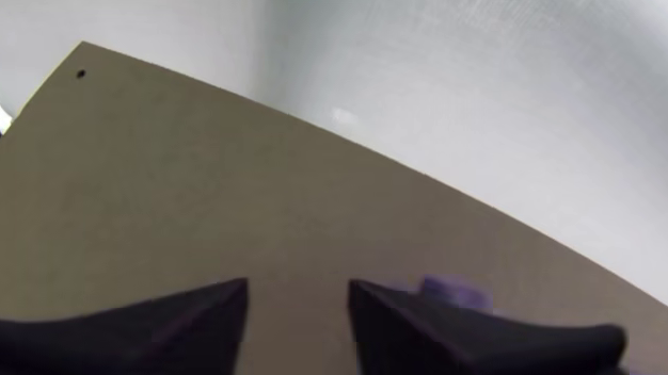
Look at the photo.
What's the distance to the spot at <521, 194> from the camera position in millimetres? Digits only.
302
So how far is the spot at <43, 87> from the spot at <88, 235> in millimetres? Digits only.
115
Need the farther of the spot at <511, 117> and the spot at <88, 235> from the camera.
spot at <511, 117>
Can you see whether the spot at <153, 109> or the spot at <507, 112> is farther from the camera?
spot at <507, 112>
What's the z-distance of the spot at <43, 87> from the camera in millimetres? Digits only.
177
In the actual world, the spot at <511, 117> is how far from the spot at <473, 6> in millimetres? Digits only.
92
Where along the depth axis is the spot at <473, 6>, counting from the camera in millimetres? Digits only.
180
